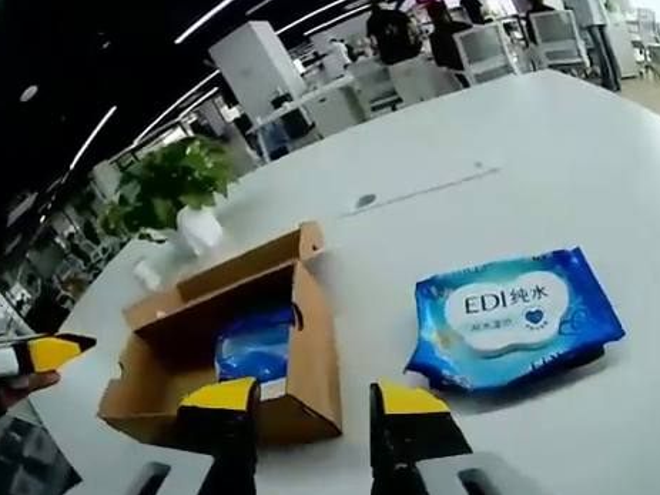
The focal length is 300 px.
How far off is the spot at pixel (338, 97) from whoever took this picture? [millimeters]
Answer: 2868 millimeters
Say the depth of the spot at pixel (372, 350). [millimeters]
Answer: 288 millimeters
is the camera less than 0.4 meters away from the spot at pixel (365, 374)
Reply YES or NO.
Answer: YES
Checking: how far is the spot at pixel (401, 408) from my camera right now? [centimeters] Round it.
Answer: 9 centimeters
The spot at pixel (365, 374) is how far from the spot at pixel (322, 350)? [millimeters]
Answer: 49 millimeters
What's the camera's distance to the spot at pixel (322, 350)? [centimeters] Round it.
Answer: 27 centimeters
